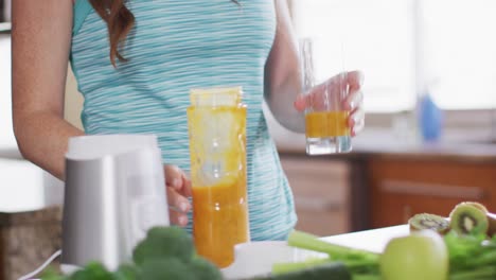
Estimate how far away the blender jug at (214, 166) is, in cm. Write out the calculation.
Edges: (214, 87), (225, 268)
Real size ≈ 21.6 cm
Apparent size = √((225 − 214)² + (268 − 87)²) = 181 px
Focal length ≈ 1100 px
Depth = focal length × real size / apparent size = 1100 × 21.6 / 181 = 131.3 cm
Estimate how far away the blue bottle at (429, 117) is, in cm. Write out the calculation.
Edges: (429, 93), (432, 141)
Real size ≈ 16.8 cm
Apparent size = √((432 − 429)² + (141 − 93)²) = 48 px
Depth = focal length × real size / apparent size = 1100 × 16.8 / 48 = 385.0 cm
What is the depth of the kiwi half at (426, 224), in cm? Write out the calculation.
Edges: (408, 221), (449, 224)
Real size ≈ 5.2 cm
Apparent size = √((449 − 408)² + (224 − 221)²) = 41 px
Depth = focal length × real size / apparent size = 1100 × 5.2 / 41 = 139.5 cm
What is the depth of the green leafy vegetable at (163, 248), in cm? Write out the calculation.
Edges: (133, 251), (194, 248)
Real size ≈ 5.7 cm
Apparent size = √((194 − 133)² + (251 − 248)²) = 61 px
Depth = focal length × real size / apparent size = 1100 × 5.7 / 61 = 102.8 cm
